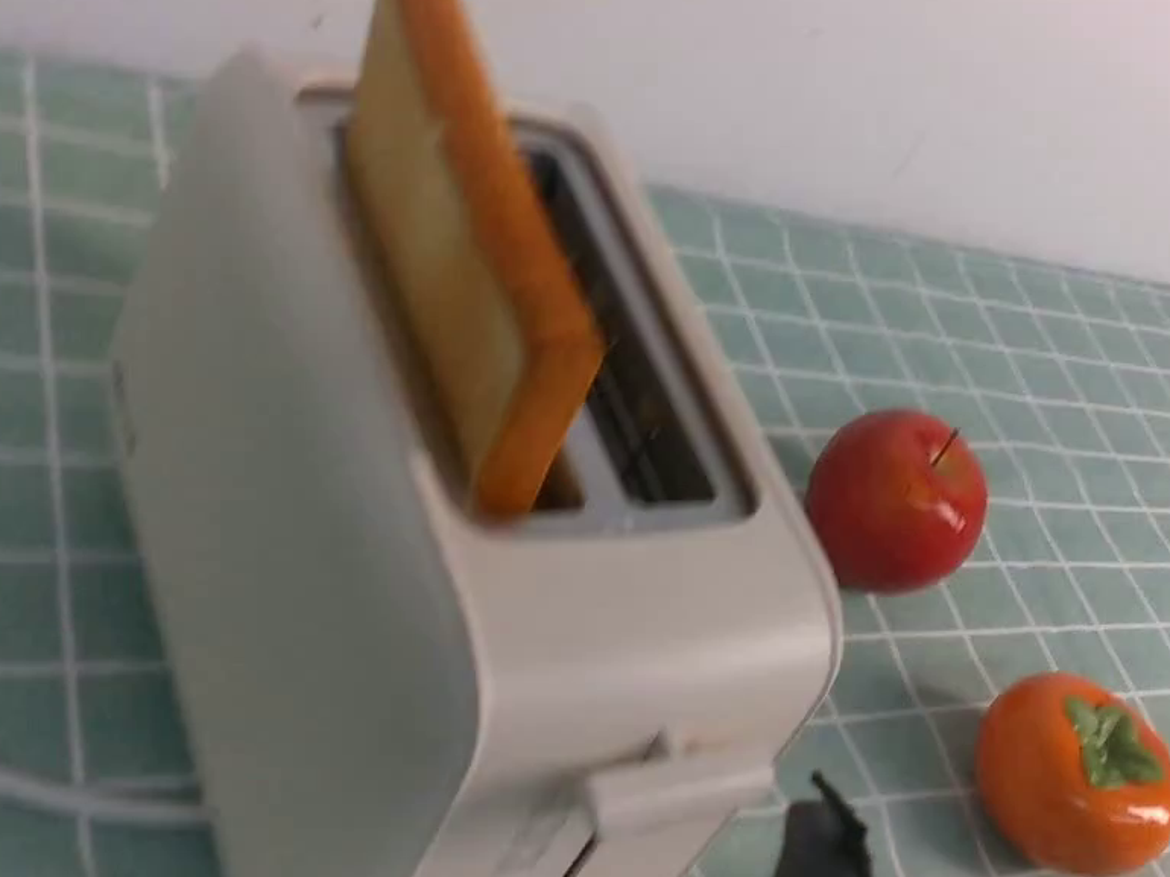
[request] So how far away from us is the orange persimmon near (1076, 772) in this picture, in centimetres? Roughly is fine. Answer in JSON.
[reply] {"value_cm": 54}
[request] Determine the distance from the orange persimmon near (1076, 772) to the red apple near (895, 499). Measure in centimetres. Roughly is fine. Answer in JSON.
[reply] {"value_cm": 13}
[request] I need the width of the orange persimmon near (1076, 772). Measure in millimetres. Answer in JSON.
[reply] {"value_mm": 89}
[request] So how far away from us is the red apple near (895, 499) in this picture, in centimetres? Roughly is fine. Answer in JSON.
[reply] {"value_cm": 58}
